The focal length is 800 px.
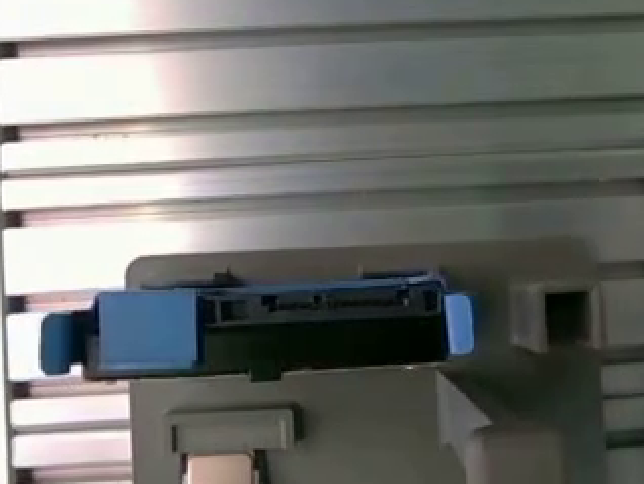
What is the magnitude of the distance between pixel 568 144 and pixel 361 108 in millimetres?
100

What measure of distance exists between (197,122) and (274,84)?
0.132 feet

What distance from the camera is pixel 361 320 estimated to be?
22.1 cm

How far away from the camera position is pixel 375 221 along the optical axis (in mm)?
376

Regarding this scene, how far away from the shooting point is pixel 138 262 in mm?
374

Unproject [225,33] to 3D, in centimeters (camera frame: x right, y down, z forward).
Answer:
(-4.5, -9.8, 38.0)

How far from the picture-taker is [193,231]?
0.378 metres

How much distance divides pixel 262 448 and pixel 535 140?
0.628 feet

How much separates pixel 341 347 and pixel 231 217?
0.556 feet

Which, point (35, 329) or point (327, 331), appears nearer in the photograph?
point (327, 331)

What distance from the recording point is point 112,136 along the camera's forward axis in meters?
0.381

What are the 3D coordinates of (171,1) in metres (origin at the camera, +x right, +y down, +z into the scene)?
(-0.071, -0.113, 0.381)

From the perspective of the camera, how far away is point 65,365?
21.6 cm

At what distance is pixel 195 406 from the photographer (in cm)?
36.7

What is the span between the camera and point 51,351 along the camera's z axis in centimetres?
21.3

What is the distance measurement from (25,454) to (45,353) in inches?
7.49

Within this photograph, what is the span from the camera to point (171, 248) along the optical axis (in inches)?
14.89

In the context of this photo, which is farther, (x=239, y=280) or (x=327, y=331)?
(x=239, y=280)

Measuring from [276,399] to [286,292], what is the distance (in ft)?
0.506

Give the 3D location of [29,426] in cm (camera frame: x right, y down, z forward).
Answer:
(-13.5, 8.5, 38.0)

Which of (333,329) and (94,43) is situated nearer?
(333,329)
